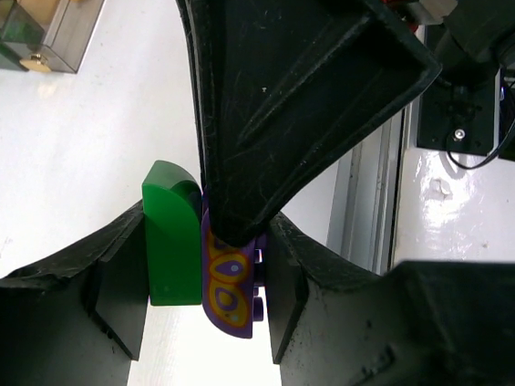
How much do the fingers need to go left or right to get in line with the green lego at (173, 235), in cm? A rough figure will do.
1 cm left or so.
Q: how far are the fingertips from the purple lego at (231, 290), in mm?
I estimate 35 mm.
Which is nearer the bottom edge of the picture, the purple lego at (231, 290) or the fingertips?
The purple lego at (231, 290) is closer to the bottom edge than the fingertips.
